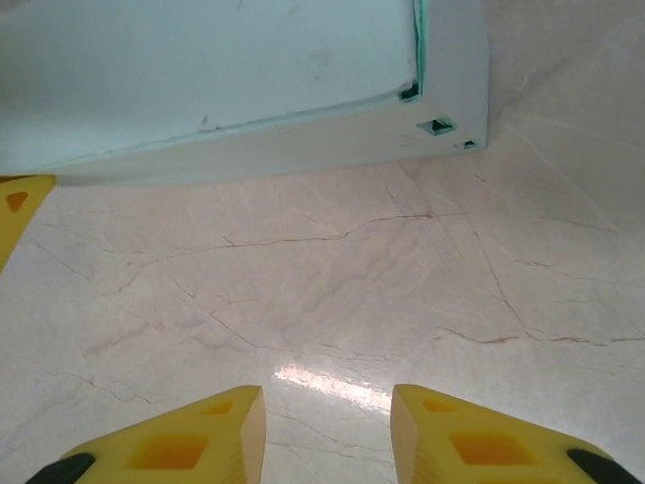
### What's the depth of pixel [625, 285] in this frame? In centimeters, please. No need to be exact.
Around 14cm.

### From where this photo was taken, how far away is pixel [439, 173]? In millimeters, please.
Around 165mm.

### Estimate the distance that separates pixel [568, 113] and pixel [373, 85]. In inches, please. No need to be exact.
Around 4in.

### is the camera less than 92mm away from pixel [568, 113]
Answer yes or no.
No.

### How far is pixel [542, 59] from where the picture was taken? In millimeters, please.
Around 147mm.

